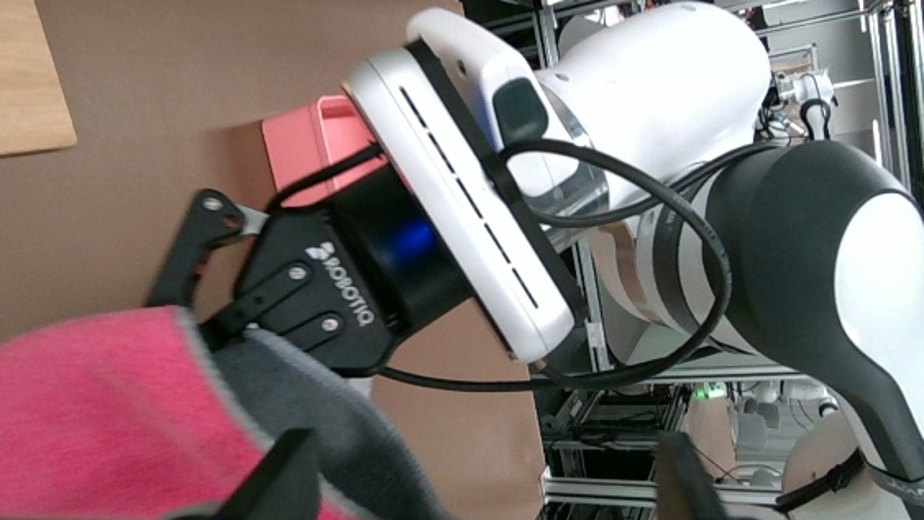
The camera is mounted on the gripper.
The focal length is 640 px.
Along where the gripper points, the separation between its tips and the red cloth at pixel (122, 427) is 4 centimetres.
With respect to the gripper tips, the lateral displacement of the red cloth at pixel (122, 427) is 13 centimetres to the left.
